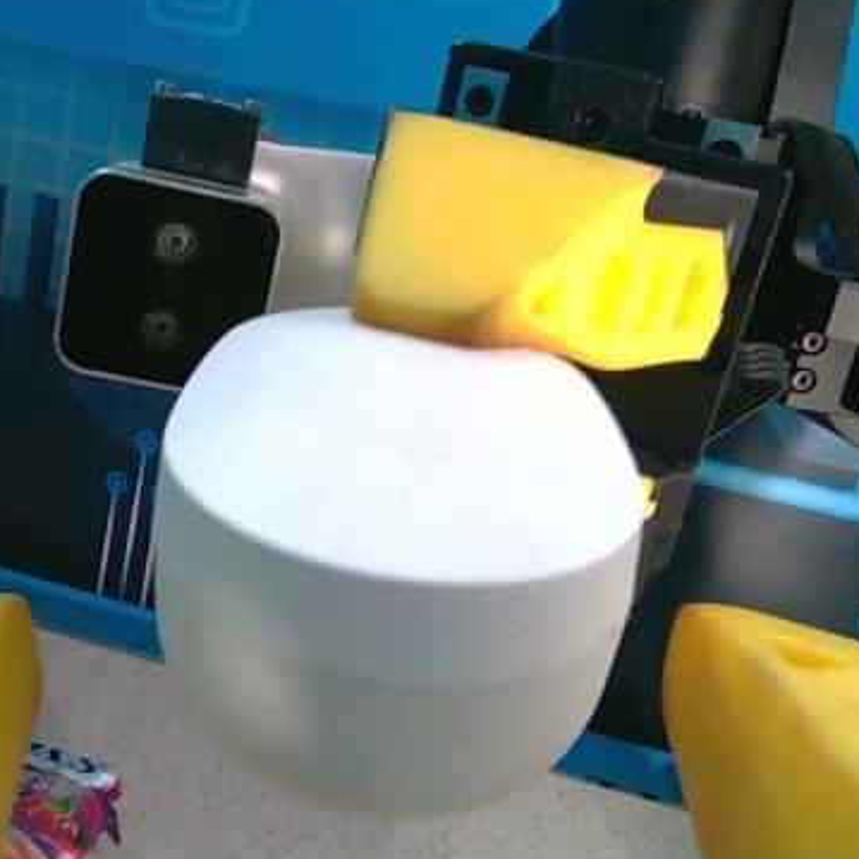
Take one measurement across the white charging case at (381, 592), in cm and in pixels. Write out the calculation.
Actual size: about 4.1 cm
Endpoints: (333, 806), (437, 346)
Size in pixels = sqrt((437 - 333)^2 + (806 - 346)^2) = 472 px
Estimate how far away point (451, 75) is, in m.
0.18
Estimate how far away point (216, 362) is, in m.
0.09
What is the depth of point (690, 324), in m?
0.13
